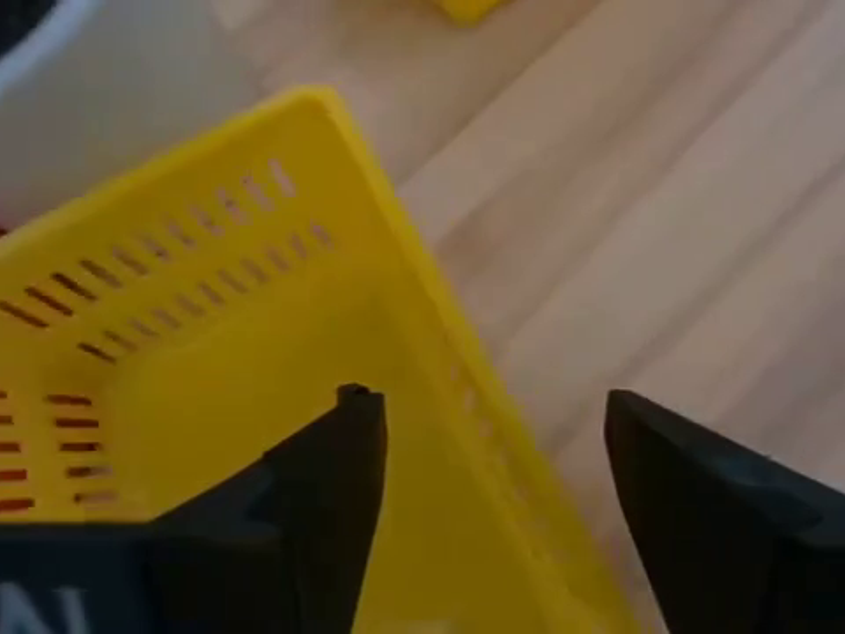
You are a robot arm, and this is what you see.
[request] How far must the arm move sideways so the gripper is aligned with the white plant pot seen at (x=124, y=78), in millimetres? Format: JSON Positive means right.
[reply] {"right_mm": -90}
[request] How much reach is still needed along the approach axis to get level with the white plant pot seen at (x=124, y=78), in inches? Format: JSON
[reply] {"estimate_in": 2.0}
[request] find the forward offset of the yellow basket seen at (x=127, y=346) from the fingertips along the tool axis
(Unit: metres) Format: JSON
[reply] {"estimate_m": 0.052}
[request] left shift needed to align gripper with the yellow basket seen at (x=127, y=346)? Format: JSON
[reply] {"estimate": true}
